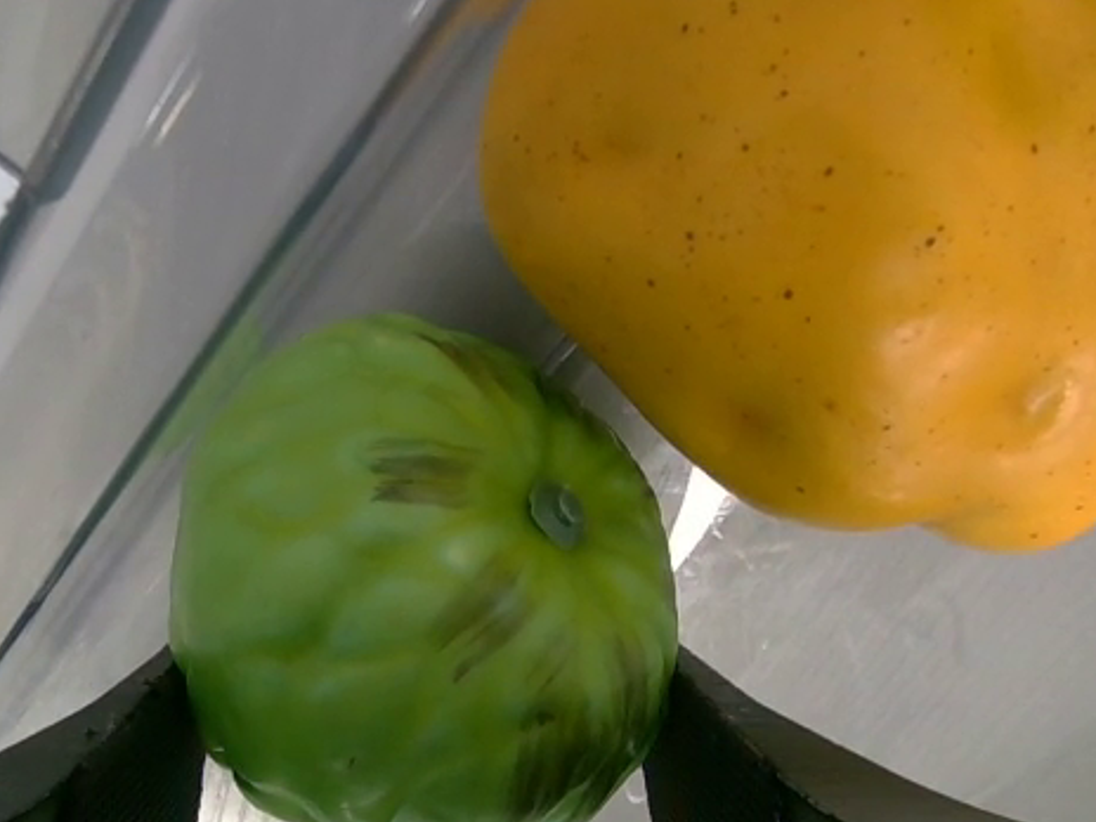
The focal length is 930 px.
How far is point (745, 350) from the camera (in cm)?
9.5
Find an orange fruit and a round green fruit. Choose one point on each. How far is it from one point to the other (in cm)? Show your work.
Orange fruit: pixel (811, 232), depth ≈ 8.7 cm
Round green fruit: pixel (419, 596), depth ≈ 10.0 cm
Gap in the image plane ≈ 5.1 cm
Depth gap = 10.0 - 8.7 = 1.3 cm
Straight-line distance = sqrt(gap in the image plane^2 + depth gap^2) = sqrt(5.1^2 + 1.3^2) = 5.3 cm
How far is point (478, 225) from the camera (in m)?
0.141
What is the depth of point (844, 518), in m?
0.108
